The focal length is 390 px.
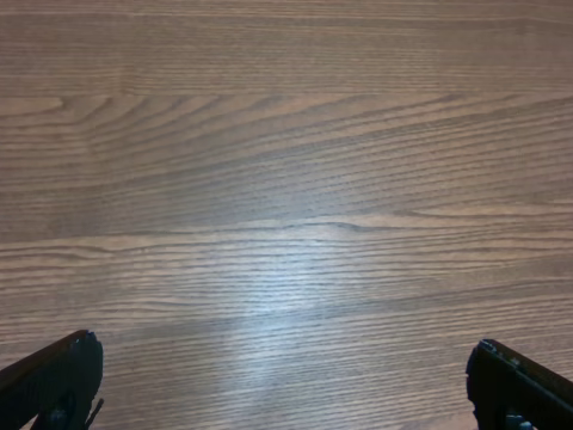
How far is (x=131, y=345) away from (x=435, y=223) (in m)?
0.262

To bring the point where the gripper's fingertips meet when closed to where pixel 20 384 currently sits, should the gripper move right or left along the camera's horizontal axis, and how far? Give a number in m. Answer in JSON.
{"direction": "left", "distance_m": 0.046}

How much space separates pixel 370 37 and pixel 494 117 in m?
0.150

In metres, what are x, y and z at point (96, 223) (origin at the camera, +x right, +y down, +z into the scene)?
(-0.144, 0.007, 0.293)

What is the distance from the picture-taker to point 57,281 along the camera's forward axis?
27.5 centimetres

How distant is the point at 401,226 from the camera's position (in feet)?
1.094

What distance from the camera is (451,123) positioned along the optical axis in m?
0.378

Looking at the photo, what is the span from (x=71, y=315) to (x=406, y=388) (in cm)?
25.0

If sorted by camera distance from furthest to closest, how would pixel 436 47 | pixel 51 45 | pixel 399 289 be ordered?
pixel 436 47 > pixel 51 45 > pixel 399 289

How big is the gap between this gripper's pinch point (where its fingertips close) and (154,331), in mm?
209

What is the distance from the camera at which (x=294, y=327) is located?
292 mm

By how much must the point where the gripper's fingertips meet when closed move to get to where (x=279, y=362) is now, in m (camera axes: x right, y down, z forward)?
(-0.004, 0.074, 0.187)

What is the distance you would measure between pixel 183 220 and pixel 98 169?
0.260ft

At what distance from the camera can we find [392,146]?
358 mm

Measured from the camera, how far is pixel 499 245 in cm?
34.3

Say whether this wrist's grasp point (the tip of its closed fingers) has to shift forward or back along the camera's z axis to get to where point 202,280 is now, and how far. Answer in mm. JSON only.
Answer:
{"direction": "forward", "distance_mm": 197}

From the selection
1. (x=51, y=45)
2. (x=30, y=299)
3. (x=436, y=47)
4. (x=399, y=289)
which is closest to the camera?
(x=30, y=299)

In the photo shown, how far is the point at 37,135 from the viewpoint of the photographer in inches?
12.10

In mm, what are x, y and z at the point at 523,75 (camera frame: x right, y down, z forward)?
(256, -150, 415)

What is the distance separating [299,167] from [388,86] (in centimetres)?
13.1

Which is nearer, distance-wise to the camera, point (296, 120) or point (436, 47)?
point (296, 120)

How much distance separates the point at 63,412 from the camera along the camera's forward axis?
3.23 inches

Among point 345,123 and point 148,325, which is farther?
point 345,123

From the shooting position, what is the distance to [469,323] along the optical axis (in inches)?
12.42

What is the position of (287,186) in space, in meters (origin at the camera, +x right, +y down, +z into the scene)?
(0.001, -0.024, 0.328)

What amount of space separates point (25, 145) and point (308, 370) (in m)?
0.279

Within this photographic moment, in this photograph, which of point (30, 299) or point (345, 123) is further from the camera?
point (345, 123)
